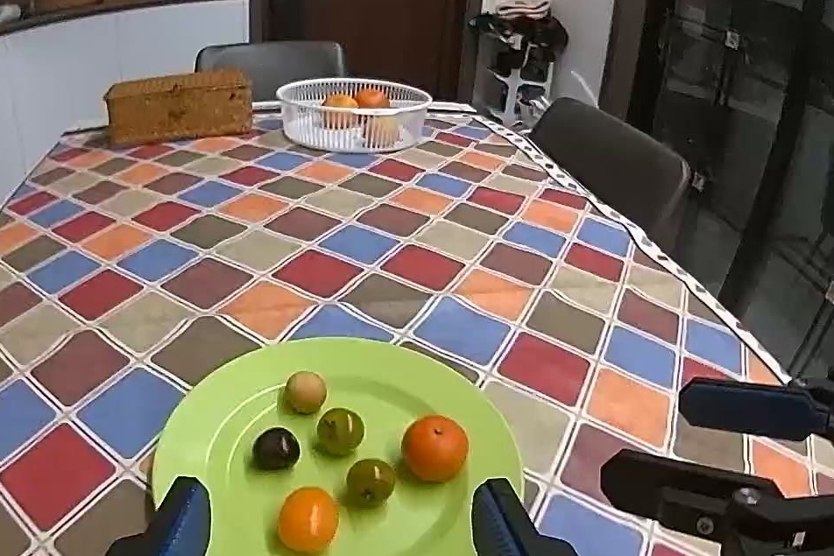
Prompt: If the photo were mistakenly rotated 180 degrees and then flipped left-to-right, which side of centre would the dark plum-coloured fruit located at (x=276, y=449) be on, left or right?
Response: Left

Prompt: If the small orange tomato located at (x=310, y=512) were nudged slightly leftward in the image, would it get farther sideways from the smaller orange located at (x=436, y=445)?
Response: Yes

Prompt: If the picture were gradually cropped from its left side, which of the dark plum-coloured fruit located at (x=276, y=449) or the smaller orange located at (x=436, y=445) would survive longer?
Response: The smaller orange

Prompt: If both were equally far from the lens, would the small orange tomato located at (x=310, y=512) block more of the view behind it than the woven box located at (x=183, y=105)?
Response: No

Prompt: A tally swapped the sizes of the two items. Which item, the small orange tomato located at (x=310, y=512) or the woven box located at (x=183, y=105), did it record as the large one?
Response: The small orange tomato

Prompt: As a diptych made by cutting this image in two, which panel shows the woven box located at (x=183, y=105), right or left?
Response: Left

